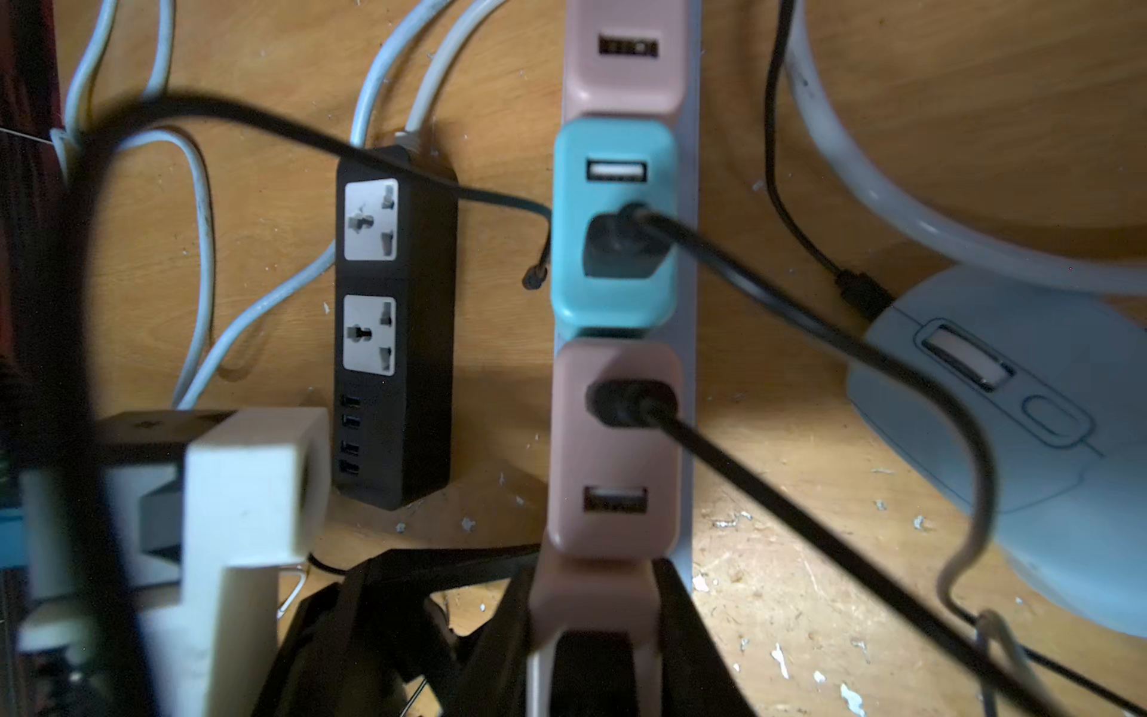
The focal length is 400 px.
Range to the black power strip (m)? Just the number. 0.18
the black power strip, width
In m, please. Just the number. 0.06
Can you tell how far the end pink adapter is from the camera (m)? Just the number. 0.07
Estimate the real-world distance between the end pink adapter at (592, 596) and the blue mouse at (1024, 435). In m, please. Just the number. 0.11
